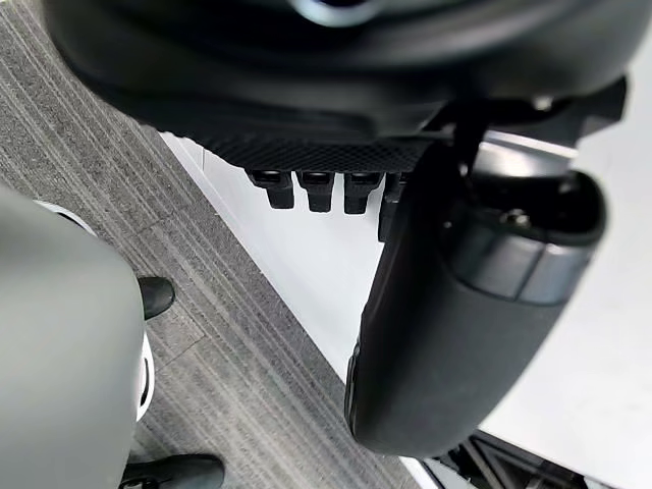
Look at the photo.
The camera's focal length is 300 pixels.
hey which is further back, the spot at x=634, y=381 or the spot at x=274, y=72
Given the spot at x=634, y=381 and the spot at x=274, y=72, the farther one from the lens is the spot at x=634, y=381.

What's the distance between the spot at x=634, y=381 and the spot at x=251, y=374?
The spot at x=251, y=374 lies at a distance from the spot at x=634, y=381 of about 57.2 centimetres.

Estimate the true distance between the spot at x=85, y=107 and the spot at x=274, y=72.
The distance from the spot at x=85, y=107 to the spot at x=274, y=72 is 68.0 centimetres.

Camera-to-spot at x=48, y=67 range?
The estimated depth of the spot at x=48, y=67 from the camera is 49.7 centimetres.

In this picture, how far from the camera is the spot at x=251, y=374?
The spot at x=251, y=374 lies at roughly 59.0 centimetres from the camera.

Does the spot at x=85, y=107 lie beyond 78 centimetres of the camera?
No.

